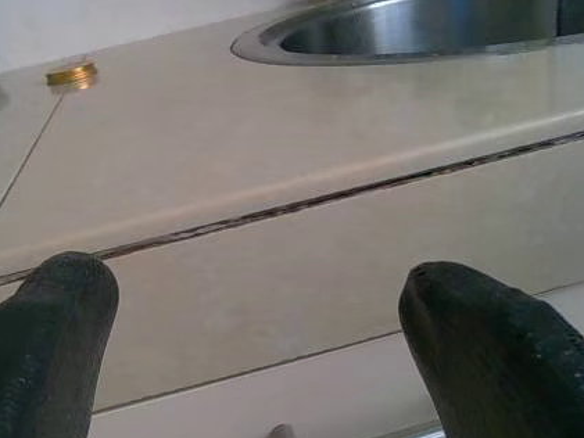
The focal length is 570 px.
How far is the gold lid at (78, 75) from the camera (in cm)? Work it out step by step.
True span ≈ 4.9 cm
Endpoints: (49, 85), (96, 70)
Apparent span = √((96 − 49)² + (85 − 70)²) = 49 px
Distance = focal length × true span / apparent span = 570 × 4.9 / 49 = 57.0 cm
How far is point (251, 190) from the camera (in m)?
0.22
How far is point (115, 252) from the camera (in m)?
0.22
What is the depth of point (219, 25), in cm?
70.6
